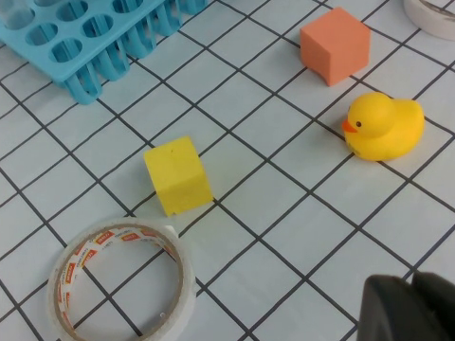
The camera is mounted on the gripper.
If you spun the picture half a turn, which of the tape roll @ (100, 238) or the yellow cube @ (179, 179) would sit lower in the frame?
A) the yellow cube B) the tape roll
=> A
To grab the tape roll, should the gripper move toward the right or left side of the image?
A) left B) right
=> A
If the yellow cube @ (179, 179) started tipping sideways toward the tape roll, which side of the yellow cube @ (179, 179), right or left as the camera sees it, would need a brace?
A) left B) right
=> A
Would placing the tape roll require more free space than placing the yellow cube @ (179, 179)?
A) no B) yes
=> B
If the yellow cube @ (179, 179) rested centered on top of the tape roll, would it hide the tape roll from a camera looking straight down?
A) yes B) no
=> B
